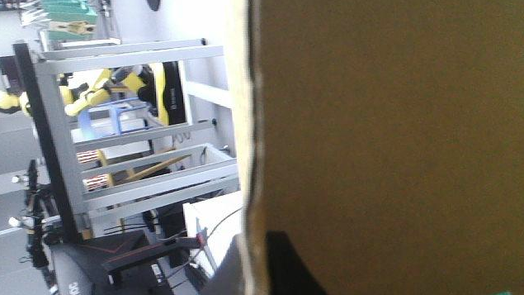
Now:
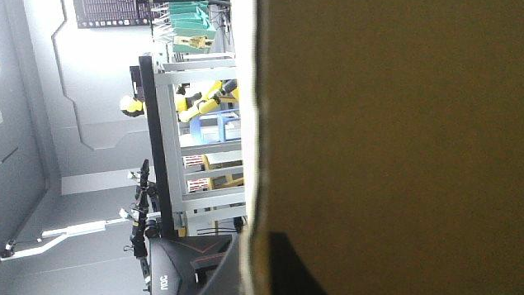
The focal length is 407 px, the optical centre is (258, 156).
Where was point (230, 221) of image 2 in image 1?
[138, 217]
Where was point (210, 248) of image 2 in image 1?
[121, 246]
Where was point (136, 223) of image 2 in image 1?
[31, 231]
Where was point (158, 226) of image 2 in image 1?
[57, 232]
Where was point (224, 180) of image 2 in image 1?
[125, 175]
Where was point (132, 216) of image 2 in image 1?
[25, 223]
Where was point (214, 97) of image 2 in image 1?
[104, 87]
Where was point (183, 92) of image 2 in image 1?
[66, 84]
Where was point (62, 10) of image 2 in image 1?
out of view
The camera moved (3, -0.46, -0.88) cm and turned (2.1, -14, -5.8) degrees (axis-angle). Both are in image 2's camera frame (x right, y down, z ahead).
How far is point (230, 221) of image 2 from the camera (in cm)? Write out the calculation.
In image 1: (138, 217)
Lens distortion: small
With the camera's turn undone = (138, 217) rotated by (-2.1, 14, 5.8) degrees = (234, 222)
Parallax in x = 234 - 230 = 4 px, too small to triangulate
Depth by eye ≈ 238.3 cm
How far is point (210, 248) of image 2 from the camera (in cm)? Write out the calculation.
In image 1: (121, 246)
Lens distortion: small
With the camera's turn undone = (121, 246) rotated by (-2.1, 14, 5.8) degrees = (216, 248)
Parallax in x = 216 - 210 = 6 px, too small to triangulate
Depth by eye ≈ 172.7 cm
